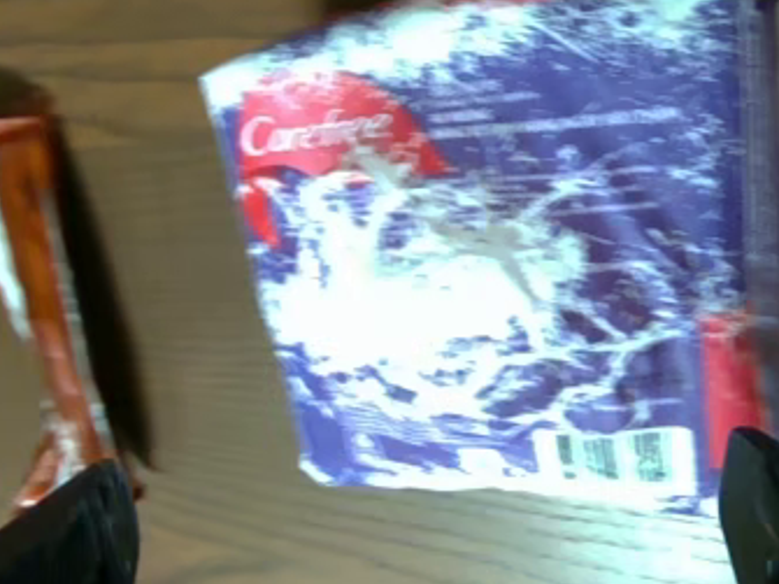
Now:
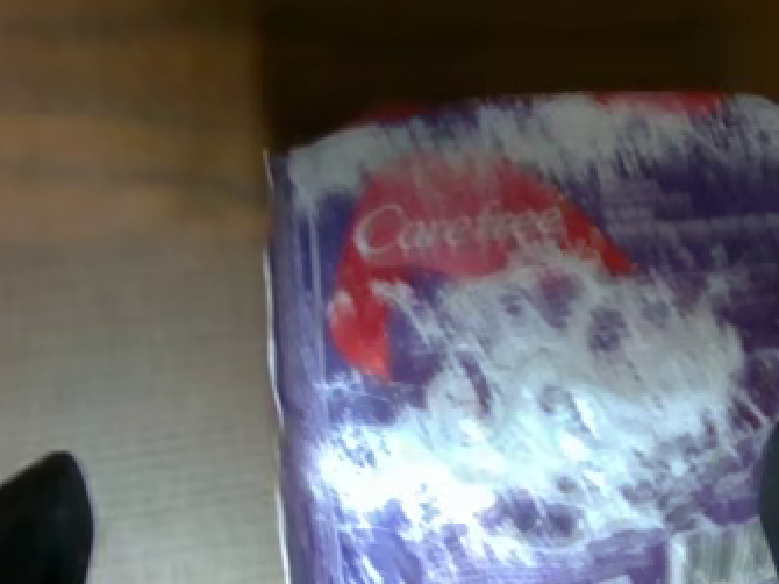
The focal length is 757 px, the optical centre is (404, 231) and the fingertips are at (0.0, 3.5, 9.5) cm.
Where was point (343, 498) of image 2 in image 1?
[277, 333]
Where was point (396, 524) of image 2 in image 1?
[305, 360]
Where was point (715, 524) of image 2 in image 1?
[577, 429]
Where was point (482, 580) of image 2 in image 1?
[372, 418]
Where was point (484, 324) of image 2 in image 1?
[325, 216]
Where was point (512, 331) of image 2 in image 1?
[334, 225]
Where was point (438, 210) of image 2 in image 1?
[294, 119]
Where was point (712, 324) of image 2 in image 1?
[542, 231]
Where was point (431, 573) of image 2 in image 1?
[337, 401]
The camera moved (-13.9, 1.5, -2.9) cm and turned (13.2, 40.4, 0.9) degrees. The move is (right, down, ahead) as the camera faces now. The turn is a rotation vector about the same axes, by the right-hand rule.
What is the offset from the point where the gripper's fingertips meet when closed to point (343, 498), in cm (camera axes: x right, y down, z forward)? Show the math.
Same point in image 1: (277, 333)
Lens distortion: small
With the camera's turn undone = (277, 333) rotated by (-13.2, -40.4, -0.9) degrees = (-547, 653)
Disparity in x = -547 − 343 = -890 px
Pixels from centre = -547 − 404 = -951 px
Depth = (focal length × move right − pixels from centre × move ahead) / disparity = (757 × (-13.9) − (-951) × (-2.9)) / (-890) = (-10522.3 − 2757.9) / (-890) = -13280.2 / (-890) = 14.9 cm
Right of the camera = (x − centre x) × depth / focal length = (343 − 404) × 14.9 / 757 = -1.2 cm
Down from the camera = (y − centre y) × depth / focal length = (498 − 231) × 14.9 / 757 = 5.3 cm
Offset = (right, down, depth) − fingertips = (-1.2, 5.3, 14.9) − (0.0, 3.5, 9.5) = (-1.2, 1.8, 5.4) cm
Would the fingertips close on that exact spot? no
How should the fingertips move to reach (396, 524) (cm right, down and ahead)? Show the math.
Same point in image 1: (305, 360)
Lens distortion: small
With the camera's turn undone = (305, 360) rotated by (-13.2, -40.4, -0.9) degrees = (-483, 688)
Disparity in x = -483 − 396 = -879 px
Pixels from centre = -483 − 404 = -887 px
Depth = (focal length × move right − pixels from centre × move ahead) / disparity = (757 × (-13.9) − (-887) × (-2.9)) / (-879) = (-10522.3 − 2572.3) / (-879) = -13094.6 / (-879) = 14.9 cm
Right of the camera = (x − centre x) × depth / focal length = (396 − 404) × 14.9 / 757 = -0.2 cm
Down from the camera = (y − centre y) × depth / focal length = (524 − 231) × 14.9 / 757 = 5.8 cm
Offset = (right, down, depth) − fingertips = (-0.2, 5.8, 14.9) − (0.0, 3.5, 9.5) = (-0.2, 2.3, 5.4) cm
Would the fingertips close on that exact spot? no
